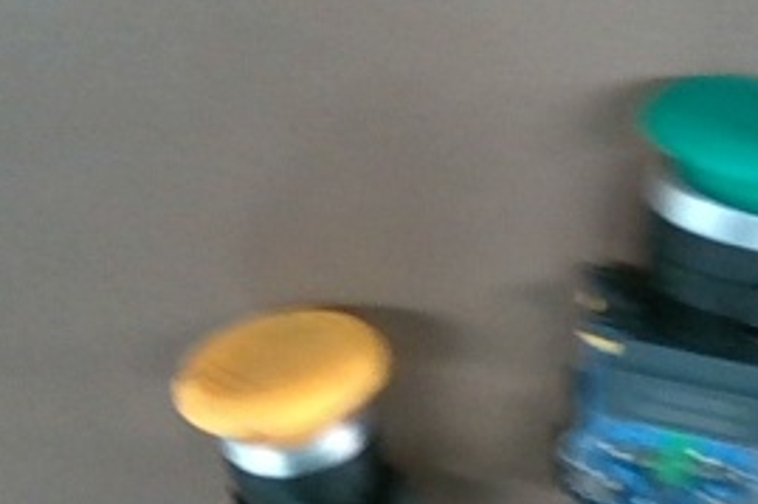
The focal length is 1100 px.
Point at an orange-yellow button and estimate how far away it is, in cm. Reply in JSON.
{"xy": [280, 375], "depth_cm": 19.3}
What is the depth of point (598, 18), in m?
0.18
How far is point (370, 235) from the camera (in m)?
0.20
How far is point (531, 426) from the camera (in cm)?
22.0
